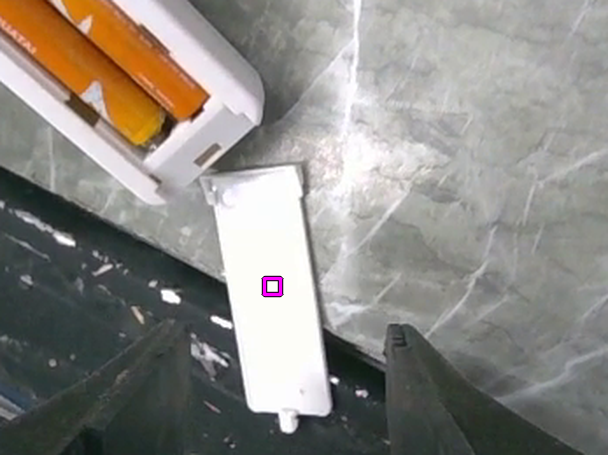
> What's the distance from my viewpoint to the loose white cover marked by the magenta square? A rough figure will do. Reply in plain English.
Maybe 0.19 m.
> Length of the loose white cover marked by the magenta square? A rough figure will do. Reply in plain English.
0.07 m or so.
